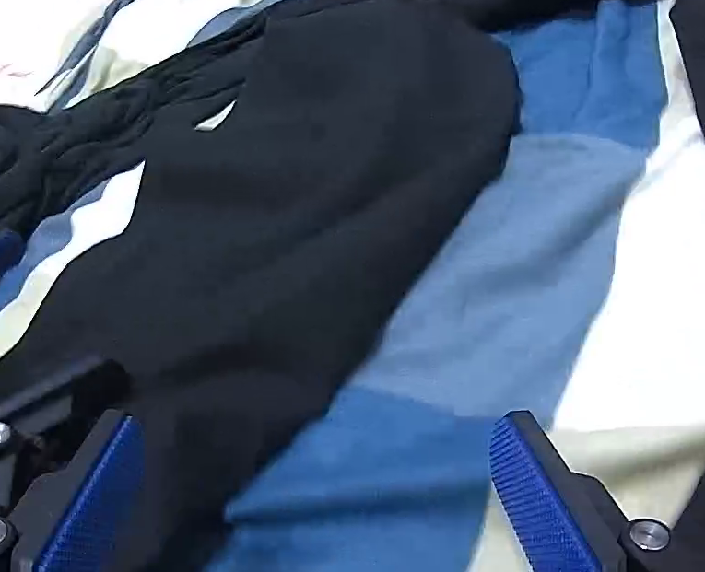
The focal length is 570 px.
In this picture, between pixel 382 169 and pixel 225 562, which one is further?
pixel 382 169

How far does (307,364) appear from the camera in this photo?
19.3cm

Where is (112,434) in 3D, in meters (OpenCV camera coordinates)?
(-0.050, 0.032, 0.110)

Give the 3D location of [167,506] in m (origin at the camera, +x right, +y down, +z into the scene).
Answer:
(-0.057, 0.069, 0.161)

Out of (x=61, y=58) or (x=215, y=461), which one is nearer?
(x=215, y=461)

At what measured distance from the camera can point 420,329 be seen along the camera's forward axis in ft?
0.641

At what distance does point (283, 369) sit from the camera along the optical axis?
193 mm

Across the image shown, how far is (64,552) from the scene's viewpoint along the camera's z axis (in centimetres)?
7.7

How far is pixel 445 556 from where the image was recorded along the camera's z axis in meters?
0.139

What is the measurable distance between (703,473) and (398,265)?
0.420ft

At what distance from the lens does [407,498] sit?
151mm

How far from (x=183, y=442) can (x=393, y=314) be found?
0.086 m

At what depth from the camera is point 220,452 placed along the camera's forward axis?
0.174 metres

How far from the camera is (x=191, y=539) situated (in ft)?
0.521

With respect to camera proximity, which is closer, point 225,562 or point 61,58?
point 225,562

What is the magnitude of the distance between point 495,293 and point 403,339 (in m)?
0.036

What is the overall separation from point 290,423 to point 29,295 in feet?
0.663

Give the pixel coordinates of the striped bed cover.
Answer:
(501, 260)
